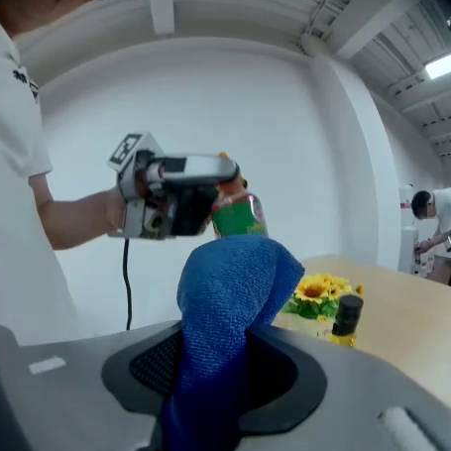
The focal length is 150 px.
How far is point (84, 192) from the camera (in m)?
0.739
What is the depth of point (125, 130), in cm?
72.0
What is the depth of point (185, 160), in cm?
14.4
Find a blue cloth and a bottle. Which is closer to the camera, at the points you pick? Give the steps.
Blue cloth: at (236, 281), depth ≈ 8.5 cm
Bottle: at (236, 212), depth ≈ 13.6 cm
Depths: 8.5 < 13.6
Closer to the camera: blue cloth
